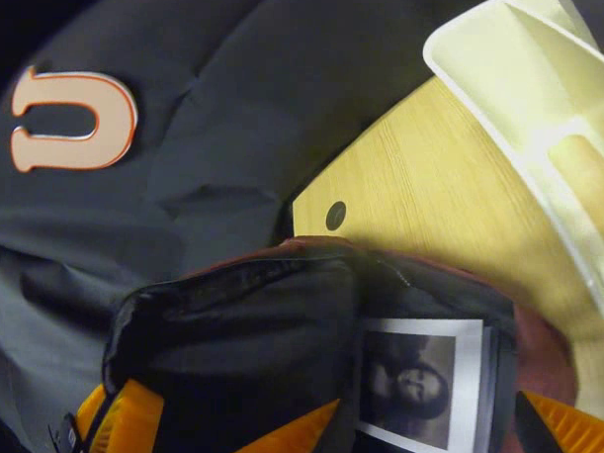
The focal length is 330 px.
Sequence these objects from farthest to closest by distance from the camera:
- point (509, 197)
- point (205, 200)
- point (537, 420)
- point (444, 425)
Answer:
point (205, 200) > point (509, 197) > point (444, 425) > point (537, 420)

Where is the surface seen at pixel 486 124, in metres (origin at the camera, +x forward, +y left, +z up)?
(0.146, -0.094, 0.068)

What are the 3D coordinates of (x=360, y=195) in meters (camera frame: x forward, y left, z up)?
(0.520, -0.094, 0.058)

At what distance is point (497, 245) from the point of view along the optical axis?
0.28 meters

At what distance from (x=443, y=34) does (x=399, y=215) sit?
291 mm

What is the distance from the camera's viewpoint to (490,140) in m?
0.32

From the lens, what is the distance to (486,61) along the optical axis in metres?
0.19

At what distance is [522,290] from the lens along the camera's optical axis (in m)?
0.23

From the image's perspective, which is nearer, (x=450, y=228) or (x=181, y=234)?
(x=450, y=228)

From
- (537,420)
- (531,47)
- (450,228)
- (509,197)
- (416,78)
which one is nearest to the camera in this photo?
(537,420)

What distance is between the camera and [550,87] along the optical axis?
196 mm

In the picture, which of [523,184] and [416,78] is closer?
[523,184]

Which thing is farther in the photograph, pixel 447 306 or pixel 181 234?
pixel 181 234

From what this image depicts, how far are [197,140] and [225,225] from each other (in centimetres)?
26.8

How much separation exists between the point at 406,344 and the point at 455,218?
0.17 metres

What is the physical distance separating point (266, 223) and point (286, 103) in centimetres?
34.7

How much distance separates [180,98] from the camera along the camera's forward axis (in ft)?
1.30

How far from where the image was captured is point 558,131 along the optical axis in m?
0.23

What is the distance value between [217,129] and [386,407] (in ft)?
1.59

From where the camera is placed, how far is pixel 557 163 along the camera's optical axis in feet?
0.75

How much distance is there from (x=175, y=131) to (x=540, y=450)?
55.1 centimetres

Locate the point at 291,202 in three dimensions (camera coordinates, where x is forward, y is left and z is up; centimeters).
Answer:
(72.4, 2.6, 6.1)

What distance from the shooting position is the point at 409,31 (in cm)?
34.9
